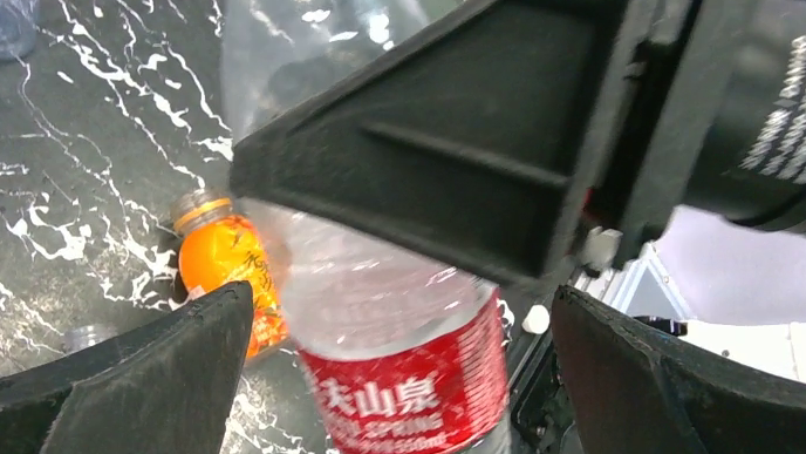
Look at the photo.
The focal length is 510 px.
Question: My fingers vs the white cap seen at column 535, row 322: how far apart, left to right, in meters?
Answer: 0.14 m to the right

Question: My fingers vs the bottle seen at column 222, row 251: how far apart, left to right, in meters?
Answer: 0.12 m to the left

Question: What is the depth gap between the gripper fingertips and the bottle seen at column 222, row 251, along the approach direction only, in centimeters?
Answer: 11 cm

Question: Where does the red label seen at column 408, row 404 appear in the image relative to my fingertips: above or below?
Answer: below

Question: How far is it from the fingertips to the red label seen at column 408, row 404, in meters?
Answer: 0.03 m

